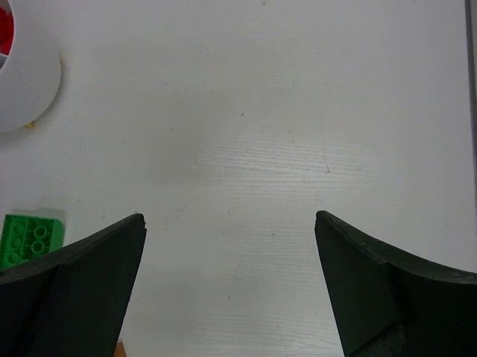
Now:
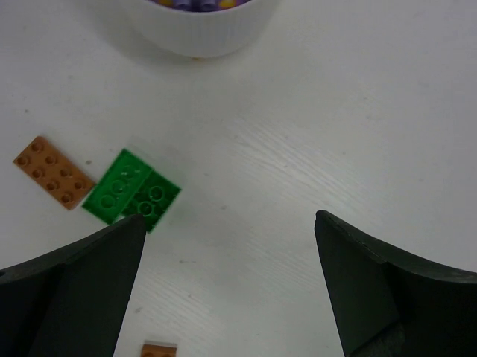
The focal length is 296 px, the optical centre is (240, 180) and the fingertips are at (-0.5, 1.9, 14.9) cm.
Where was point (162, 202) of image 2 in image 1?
[48, 236]
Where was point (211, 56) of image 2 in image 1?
[38, 117]
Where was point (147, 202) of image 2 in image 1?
[37, 241]
